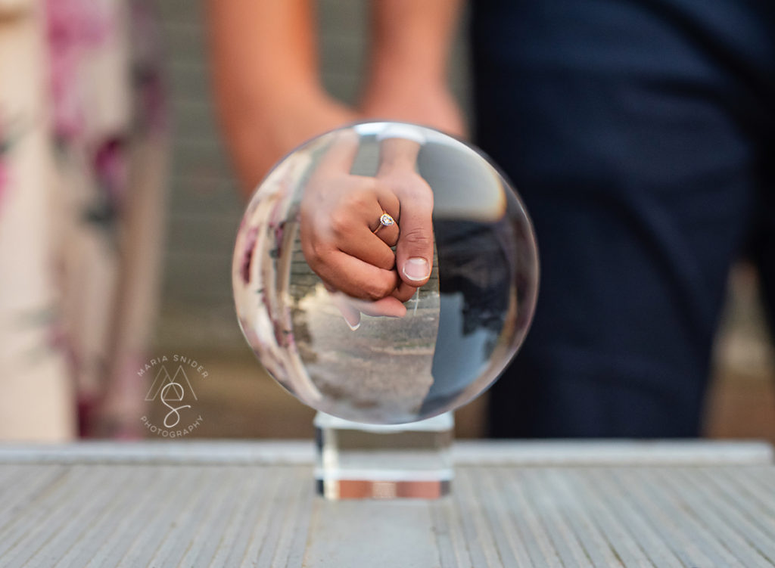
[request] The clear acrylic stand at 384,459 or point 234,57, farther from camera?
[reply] point 234,57
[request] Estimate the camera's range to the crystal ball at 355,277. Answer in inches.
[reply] ~11.1 in
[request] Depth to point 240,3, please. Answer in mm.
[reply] ~470 mm
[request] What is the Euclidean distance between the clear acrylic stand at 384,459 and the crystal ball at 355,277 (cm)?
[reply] ~9.8 cm
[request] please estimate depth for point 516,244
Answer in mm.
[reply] ~310 mm
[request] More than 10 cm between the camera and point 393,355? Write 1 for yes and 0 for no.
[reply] 1
